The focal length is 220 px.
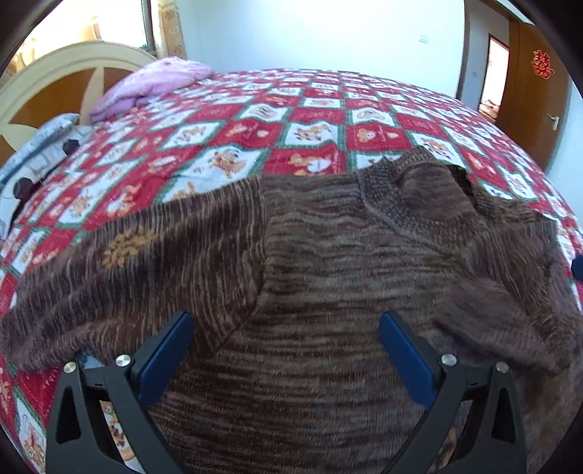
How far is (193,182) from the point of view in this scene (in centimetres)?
20.6

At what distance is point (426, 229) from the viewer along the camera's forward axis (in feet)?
0.45

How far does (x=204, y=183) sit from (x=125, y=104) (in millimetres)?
921

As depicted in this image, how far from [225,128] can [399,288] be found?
0.32 meters

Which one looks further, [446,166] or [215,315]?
[446,166]

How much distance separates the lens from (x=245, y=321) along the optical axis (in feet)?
0.37

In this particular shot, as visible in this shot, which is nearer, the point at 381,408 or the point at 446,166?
the point at 381,408

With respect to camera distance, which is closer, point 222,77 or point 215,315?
point 215,315

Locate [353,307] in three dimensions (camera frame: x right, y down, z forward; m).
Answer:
(0.037, 0.032, 0.114)

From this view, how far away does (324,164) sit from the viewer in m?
0.22

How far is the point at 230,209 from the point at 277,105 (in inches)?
12.74

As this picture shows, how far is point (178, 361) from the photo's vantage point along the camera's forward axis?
8.5 cm

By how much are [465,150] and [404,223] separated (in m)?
0.28

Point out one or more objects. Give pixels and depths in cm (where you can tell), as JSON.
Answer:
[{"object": "grey pillow", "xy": [36, 146]}, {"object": "pink folded blanket", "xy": [153, 84], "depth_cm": 62.3}, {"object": "cream headboard", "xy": [66, 73]}, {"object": "brown door", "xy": [536, 95]}, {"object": "red patchwork bedspread", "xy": [313, 109], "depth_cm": 35.1}, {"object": "brown knit sweater", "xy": [328, 277], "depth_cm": 12.7}]

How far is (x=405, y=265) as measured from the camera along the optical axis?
12.4 centimetres

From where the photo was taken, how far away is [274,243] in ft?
0.45

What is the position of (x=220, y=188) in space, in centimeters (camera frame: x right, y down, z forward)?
(-5.8, -5.5, 19.1)

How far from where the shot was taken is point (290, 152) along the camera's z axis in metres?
0.24
